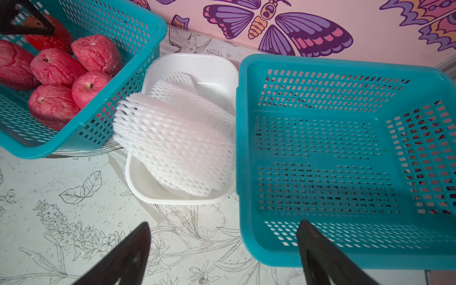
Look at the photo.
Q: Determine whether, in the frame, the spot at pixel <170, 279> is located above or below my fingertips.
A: Below
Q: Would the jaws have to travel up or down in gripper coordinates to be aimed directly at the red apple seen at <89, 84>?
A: Up
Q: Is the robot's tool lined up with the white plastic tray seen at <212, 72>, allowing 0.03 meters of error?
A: No
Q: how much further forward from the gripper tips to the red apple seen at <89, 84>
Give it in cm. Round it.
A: 20 centimeters
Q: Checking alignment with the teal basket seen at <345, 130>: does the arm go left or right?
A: Right
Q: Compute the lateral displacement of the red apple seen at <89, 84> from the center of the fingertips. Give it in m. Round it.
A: Left: 0.22 meters
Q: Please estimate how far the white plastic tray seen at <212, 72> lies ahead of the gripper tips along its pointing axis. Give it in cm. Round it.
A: 28 centimeters
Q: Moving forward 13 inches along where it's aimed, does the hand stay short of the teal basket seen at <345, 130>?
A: No
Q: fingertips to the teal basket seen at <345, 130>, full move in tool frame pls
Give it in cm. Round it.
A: Right: 25 centimeters / down: 4 centimeters / forward: 25 centimeters
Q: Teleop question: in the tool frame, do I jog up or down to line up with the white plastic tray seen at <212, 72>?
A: Up
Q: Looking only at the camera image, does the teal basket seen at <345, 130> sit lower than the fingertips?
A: No
